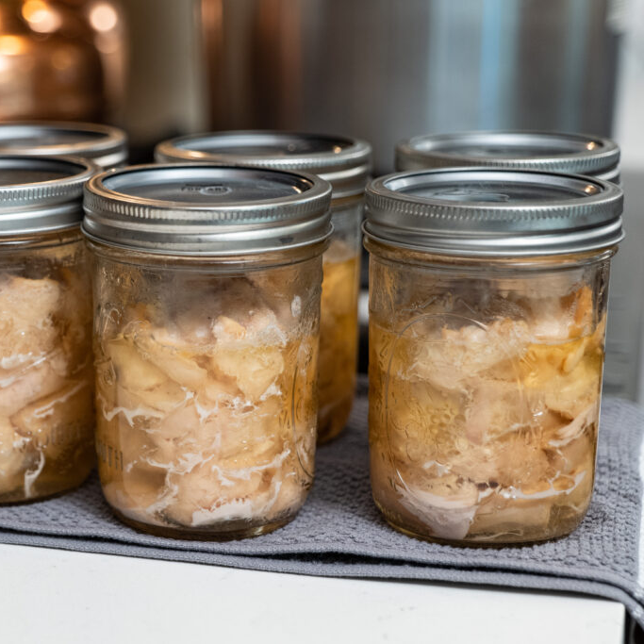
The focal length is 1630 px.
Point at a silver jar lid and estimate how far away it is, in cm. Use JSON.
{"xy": [206, 209], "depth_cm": 56.9}
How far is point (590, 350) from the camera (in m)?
0.59
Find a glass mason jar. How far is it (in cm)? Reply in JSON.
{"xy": [487, 348], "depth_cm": 57.2}
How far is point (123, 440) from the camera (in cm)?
60.9
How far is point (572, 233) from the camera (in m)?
0.56
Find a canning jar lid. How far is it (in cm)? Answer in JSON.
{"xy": [494, 211], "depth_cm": 55.8}
